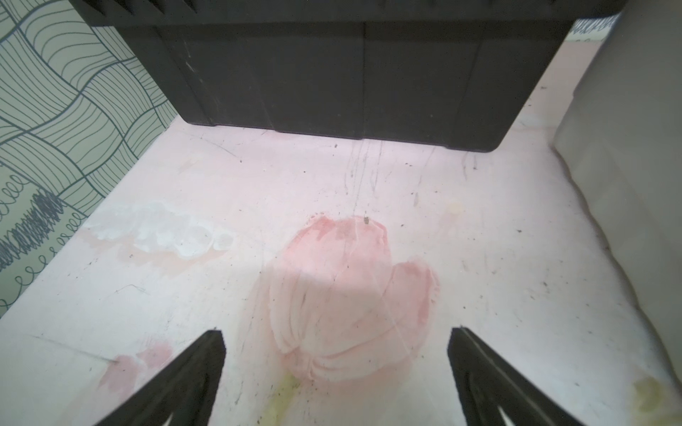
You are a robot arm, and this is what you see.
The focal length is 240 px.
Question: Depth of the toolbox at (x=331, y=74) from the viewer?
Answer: 0.183 m

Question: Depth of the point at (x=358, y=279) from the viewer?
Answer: 0.164 m

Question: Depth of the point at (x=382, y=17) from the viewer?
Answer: 0.135 m

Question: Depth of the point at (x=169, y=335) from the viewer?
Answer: 0.159 m

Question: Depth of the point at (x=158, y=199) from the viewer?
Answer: 0.225 m

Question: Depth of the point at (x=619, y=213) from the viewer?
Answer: 0.142 m

